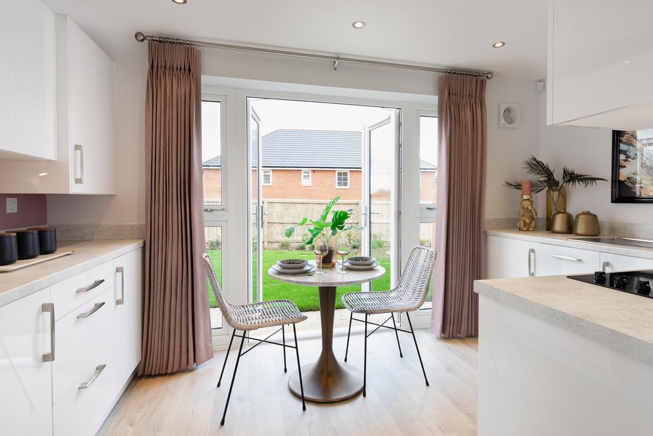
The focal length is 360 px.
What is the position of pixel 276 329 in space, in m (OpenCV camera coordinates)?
(-0.47, 1.05, 3.43)

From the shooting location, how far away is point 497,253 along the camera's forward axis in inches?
123

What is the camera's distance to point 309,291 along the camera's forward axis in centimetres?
585

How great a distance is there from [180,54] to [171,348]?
6.71 feet

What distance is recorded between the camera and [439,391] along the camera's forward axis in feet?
7.51

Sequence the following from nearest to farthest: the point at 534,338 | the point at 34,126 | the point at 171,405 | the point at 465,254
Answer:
the point at 534,338
the point at 34,126
the point at 171,405
the point at 465,254

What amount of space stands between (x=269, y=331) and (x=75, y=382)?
1842mm

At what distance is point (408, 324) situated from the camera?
3.32 m

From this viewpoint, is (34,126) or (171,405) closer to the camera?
(34,126)

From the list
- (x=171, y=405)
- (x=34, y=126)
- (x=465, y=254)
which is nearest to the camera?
(x=34, y=126)

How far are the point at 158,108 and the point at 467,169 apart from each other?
8.15 ft

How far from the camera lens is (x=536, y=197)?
3.44 m

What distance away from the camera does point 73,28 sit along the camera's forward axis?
2.03 metres

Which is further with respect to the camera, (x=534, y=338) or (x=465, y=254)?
(x=465, y=254)

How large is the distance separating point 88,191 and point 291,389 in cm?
174

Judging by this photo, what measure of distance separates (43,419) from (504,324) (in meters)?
1.64

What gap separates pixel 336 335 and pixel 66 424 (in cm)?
210

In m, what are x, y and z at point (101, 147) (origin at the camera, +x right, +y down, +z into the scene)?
(-1.47, -0.46, 2.36)

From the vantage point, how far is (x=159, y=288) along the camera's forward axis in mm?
2488

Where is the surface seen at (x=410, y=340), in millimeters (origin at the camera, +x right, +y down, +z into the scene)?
(716, 1052, 3087)

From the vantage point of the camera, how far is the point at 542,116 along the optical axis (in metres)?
3.40

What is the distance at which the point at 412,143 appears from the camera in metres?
3.30

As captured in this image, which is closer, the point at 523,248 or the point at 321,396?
the point at 321,396
